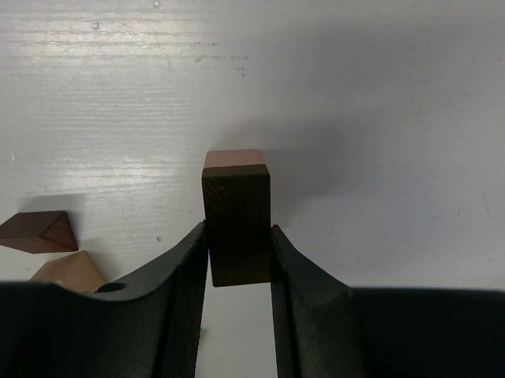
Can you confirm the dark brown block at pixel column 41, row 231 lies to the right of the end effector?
nope
